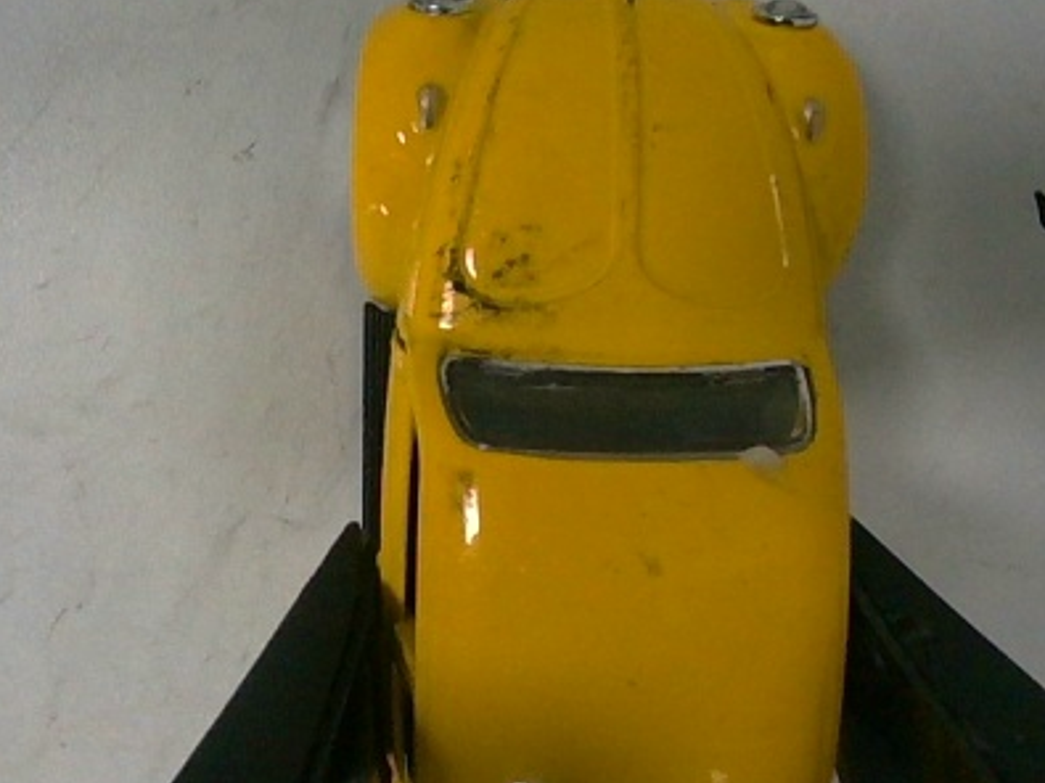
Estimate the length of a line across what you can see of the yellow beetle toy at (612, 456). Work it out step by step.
Real span ≈ 3.6 cm
Opposite edges: (382, 456), (842, 456)
Apparent span = 842 - 382 = 460 px
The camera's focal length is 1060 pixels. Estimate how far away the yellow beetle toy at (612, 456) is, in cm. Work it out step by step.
Distance from the camera = focal length * real span / apparent span = 1060 * 3.6 / 460 = 8.3 cm
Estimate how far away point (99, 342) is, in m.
0.112
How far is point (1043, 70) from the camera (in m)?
0.118
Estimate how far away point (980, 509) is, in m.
0.124
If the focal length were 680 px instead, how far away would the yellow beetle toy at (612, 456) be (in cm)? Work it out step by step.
Distance from the camera = focal length * real span / apparent span = 680 * 3.6 / 460 = 5.3 cm
